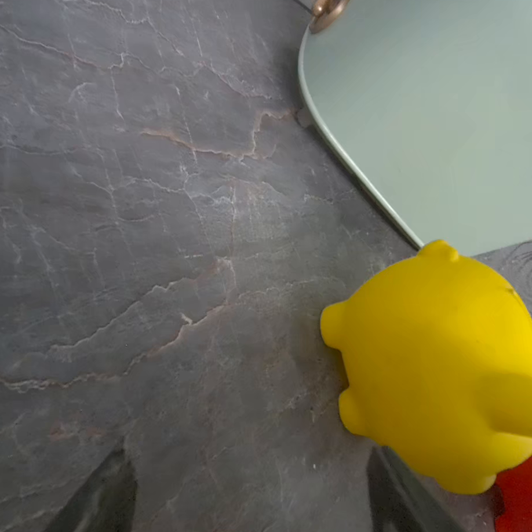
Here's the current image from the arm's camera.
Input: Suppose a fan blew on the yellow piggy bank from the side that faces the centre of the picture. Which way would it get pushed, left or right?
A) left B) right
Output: B)
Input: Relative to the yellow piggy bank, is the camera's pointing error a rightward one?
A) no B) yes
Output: A)
